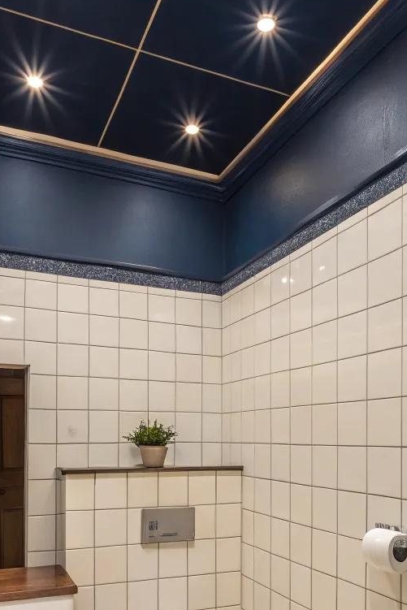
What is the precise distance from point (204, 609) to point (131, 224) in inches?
74.4

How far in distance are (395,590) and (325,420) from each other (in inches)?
25.0

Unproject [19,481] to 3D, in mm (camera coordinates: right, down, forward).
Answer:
(-967, 938, 2847)

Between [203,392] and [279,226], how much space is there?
934mm

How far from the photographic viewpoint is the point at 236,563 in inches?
97.7

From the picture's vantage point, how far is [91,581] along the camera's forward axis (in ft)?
7.25

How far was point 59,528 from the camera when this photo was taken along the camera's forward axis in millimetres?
2353

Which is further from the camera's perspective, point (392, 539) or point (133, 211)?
point (133, 211)

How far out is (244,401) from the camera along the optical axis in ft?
8.66

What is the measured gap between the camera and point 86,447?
8.38 ft

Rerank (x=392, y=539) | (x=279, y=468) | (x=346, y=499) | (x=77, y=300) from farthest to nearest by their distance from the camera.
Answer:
(x=77, y=300), (x=279, y=468), (x=346, y=499), (x=392, y=539)

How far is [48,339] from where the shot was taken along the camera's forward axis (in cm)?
259

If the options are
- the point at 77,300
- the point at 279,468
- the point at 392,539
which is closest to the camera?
the point at 392,539

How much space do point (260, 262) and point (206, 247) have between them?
459 mm

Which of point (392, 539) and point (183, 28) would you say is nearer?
point (392, 539)

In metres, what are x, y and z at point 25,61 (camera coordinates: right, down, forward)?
(-0.64, -0.85, 2.21)

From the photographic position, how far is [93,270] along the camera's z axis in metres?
2.76

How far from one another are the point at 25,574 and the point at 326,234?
1.84 metres

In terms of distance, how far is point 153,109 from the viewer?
2468 millimetres

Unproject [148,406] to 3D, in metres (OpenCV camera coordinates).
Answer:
(-0.27, 0.52, 2.73)

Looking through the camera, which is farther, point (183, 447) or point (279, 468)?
point (183, 447)

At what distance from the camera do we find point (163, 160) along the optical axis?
286 cm

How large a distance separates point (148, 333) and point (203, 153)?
35.4 inches
